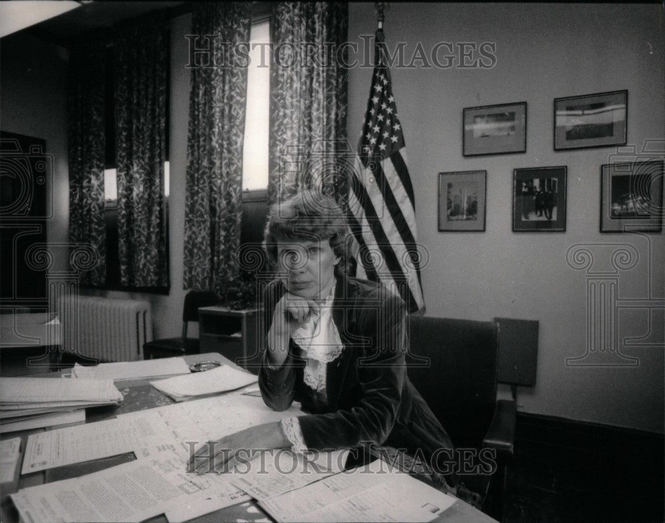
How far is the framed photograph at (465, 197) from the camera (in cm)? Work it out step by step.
Endpoints: (461, 171), (461, 232)
Real size ≈ 37.2 cm
Apparent size = 232 - 171 = 61 px
Focal length ≈ 420 px
Depth = focal length · real size / apparent size = 420 · 37.2 / 61 = 256.1 cm
